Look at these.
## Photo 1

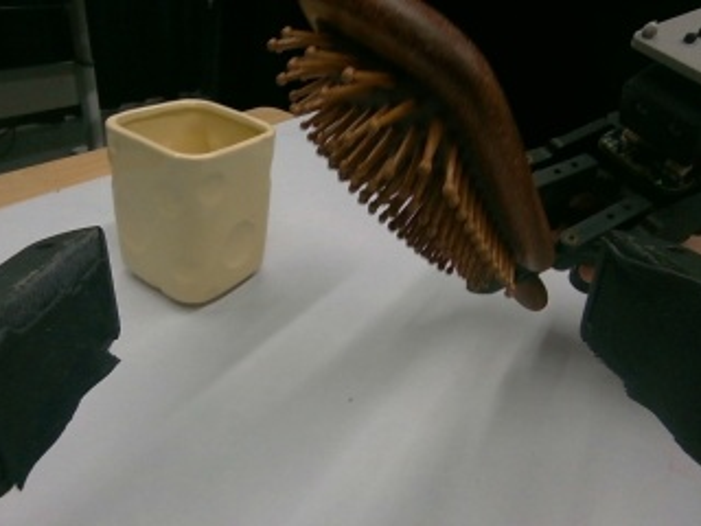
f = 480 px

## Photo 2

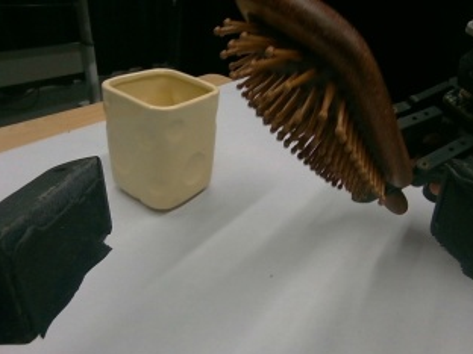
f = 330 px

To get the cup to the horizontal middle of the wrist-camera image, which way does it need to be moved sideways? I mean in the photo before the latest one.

Right

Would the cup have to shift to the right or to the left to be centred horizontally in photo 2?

Right

